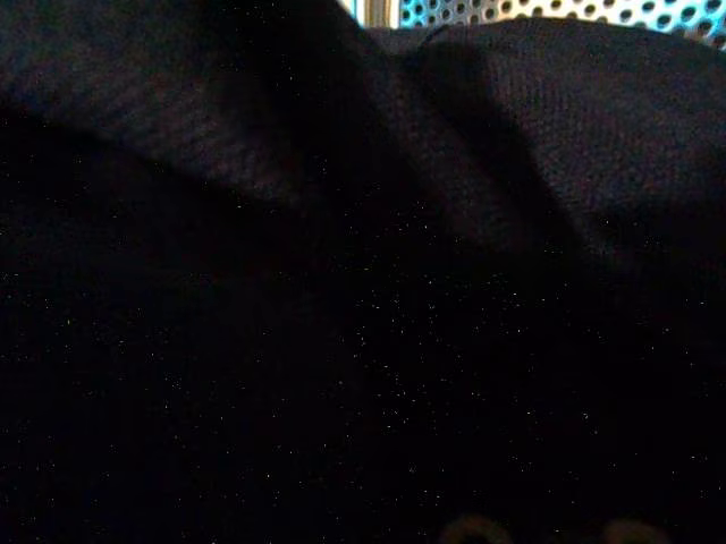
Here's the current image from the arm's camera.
[INFO] the spot at column 568, row 187 range from camera: 7.0 centimetres
[INFO] distance from camera to the spot at column 546, row 153: 7.0 centimetres
[INFO] estimated depth of the spot at column 40, row 477: 5.2 centimetres
[INFO] camera depth of the spot at column 89, row 519: 5.4 centimetres
